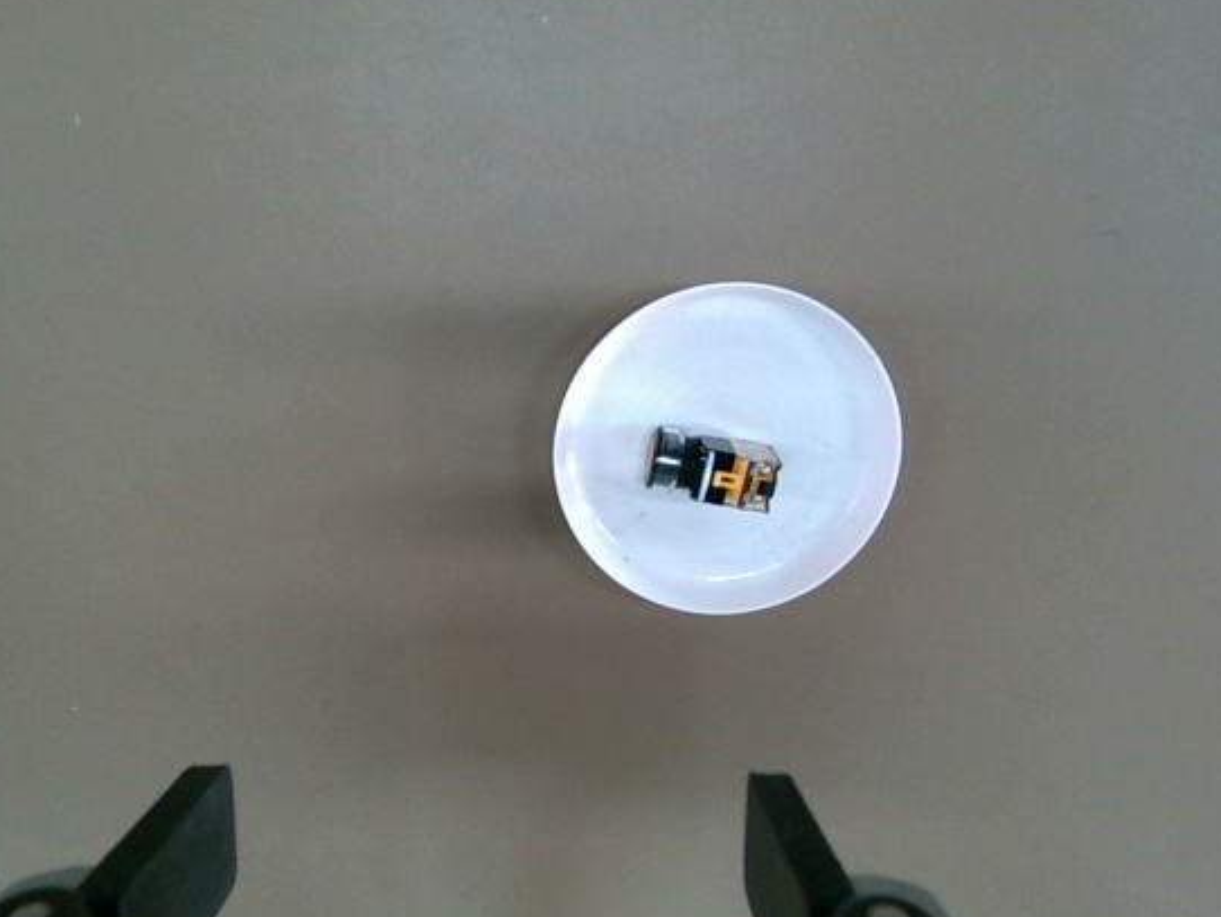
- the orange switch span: 0.066 m.
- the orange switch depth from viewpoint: 0.449 m.
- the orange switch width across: 0.034 m.
